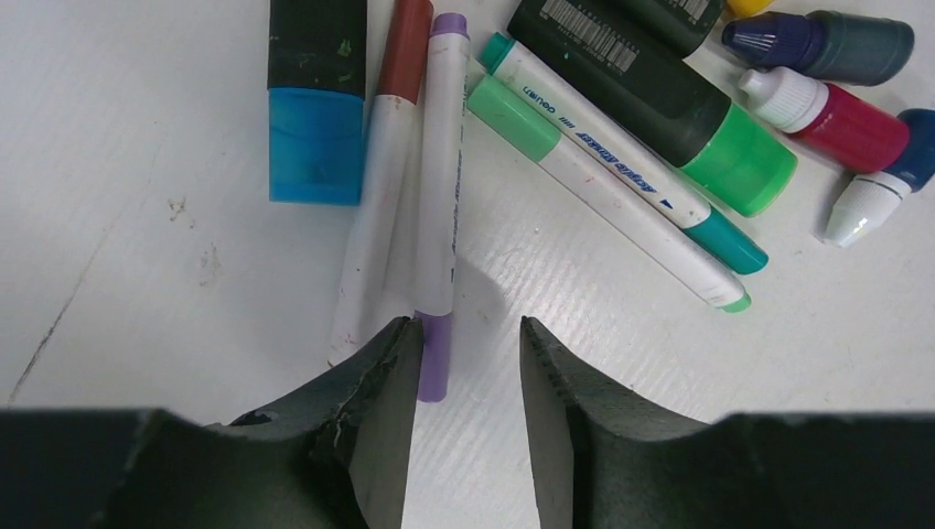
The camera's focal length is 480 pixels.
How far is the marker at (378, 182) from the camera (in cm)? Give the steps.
True size ≈ 1.1 cm
Opposite edges: (365, 180), (401, 186)
Size in pixels = √((401 − 365)² + (186 − 180)²) = 36 px
Depth = focal length × true size ÷ size in pixels = 480 × 1.1 ÷ 36 = 14.7 cm
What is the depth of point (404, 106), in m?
0.136
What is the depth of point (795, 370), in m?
0.188
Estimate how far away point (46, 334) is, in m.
0.145
